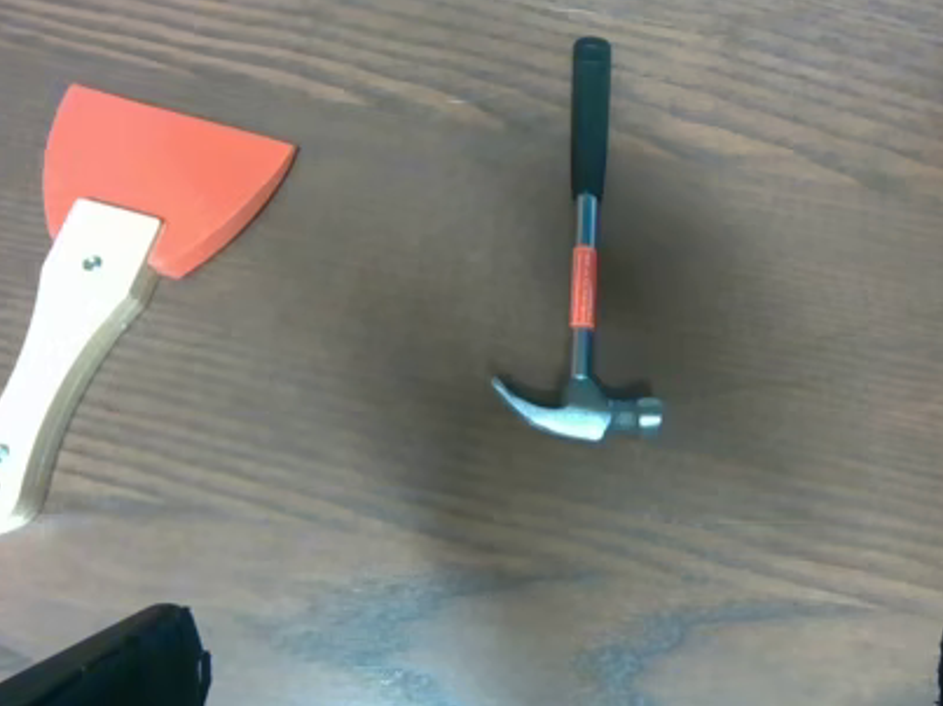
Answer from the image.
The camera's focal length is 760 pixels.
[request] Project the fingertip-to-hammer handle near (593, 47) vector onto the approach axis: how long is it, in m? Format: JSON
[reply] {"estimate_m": 0.301}
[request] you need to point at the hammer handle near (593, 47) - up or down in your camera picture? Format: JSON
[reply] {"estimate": "up"}
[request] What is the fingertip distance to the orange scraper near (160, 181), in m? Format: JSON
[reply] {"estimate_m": 0.289}
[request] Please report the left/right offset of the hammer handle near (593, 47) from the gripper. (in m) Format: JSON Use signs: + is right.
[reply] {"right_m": 0.008}
